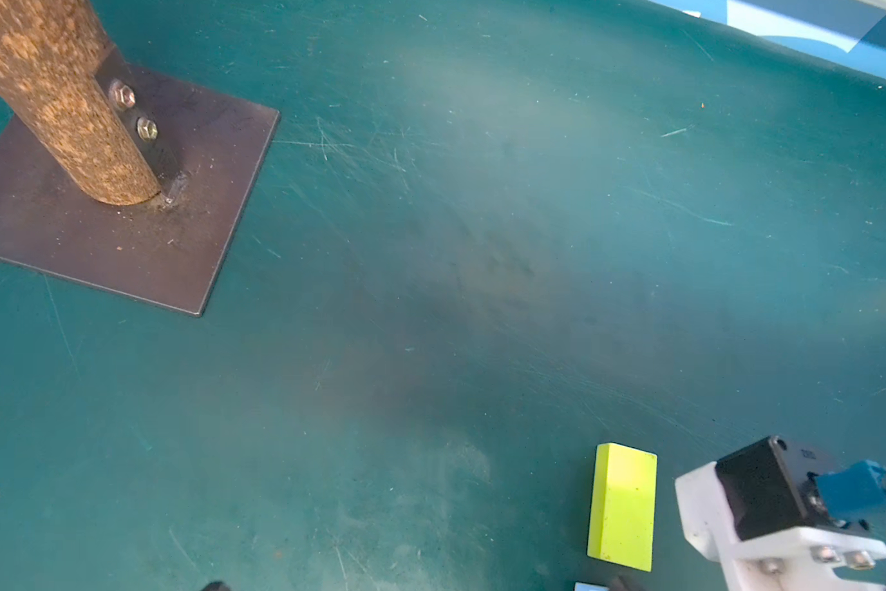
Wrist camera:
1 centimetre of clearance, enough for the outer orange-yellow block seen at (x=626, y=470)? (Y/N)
N
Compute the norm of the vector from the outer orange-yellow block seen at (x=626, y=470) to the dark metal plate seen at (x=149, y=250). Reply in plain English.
Just about 29.4 centimetres.
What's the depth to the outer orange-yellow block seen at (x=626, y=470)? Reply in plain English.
The camera is 24.0 centimetres from the outer orange-yellow block seen at (x=626, y=470).
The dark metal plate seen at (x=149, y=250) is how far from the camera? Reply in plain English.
The camera is 24.9 centimetres from the dark metal plate seen at (x=149, y=250).
